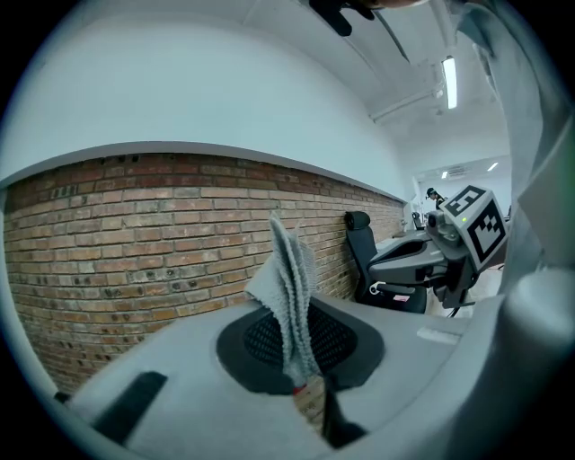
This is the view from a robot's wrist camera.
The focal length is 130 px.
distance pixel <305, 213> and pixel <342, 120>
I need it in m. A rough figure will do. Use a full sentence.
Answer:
Pixel <305, 213> and pixel <342, 120> are 1.11 m apart.
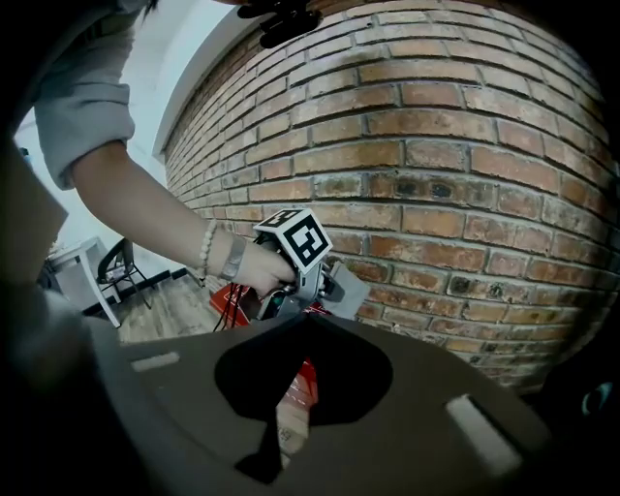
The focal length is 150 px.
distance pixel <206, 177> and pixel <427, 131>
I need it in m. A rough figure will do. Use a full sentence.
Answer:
Pixel <206, 177> and pixel <427, 131> are 0.81 m apart.
